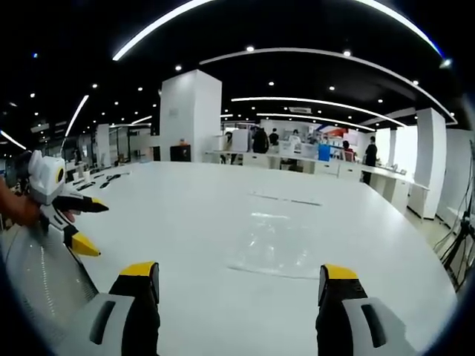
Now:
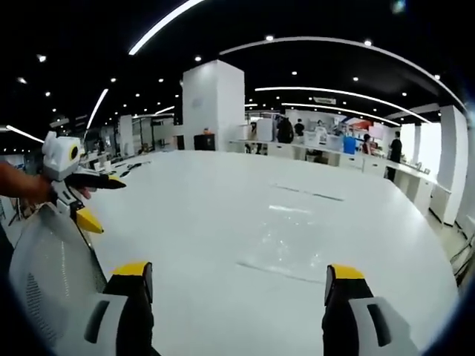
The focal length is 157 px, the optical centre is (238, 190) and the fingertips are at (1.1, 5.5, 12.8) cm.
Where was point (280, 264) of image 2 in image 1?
[268, 266]
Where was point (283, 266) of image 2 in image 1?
[271, 267]
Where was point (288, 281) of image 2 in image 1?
[277, 280]
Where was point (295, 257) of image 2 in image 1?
[281, 259]
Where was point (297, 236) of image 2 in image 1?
[282, 240]
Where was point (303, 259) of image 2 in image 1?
[290, 259]
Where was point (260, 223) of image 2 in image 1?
[244, 230]
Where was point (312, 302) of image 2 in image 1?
[303, 299]
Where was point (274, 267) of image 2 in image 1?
[263, 268]
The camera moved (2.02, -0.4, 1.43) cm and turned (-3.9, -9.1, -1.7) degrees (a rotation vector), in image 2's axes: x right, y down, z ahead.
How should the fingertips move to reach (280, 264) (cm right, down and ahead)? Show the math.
Match in image 1: (268, 266)
Lens distortion: too large to triangulate
Depth by eye ≈ 23.7 cm
Right of the camera ≈ 7.2 cm
Down from the camera ≈ 12.5 cm
From the fingertips = (right, down, depth) − fingertips = (7.2, 12.5, 23.7) − (1.1, 5.5, 12.8) = (6.1, 7.0, 10.9) cm
Between the fingers? no
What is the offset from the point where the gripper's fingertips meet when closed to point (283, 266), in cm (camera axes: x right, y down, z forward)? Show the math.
Match in image 1: (271, 267)
Lens distortion: too large to triangulate
Depth by eye ≈ 23.3 cm
Right of the camera ≈ 7.6 cm
Down from the camera ≈ 12.8 cm
From the fingertips = (right, down, depth) − fingertips = (7.6, 12.8, 23.3) − (1.1, 5.5, 12.8) = (6.5, 7.3, 10.5) cm
Between the fingers? no
